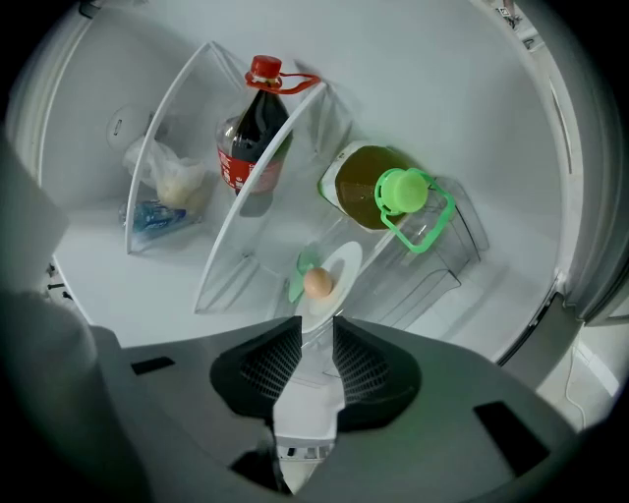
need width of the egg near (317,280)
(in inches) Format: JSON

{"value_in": 1.5}

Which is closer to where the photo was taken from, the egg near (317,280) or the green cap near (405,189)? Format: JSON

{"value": "green cap"}

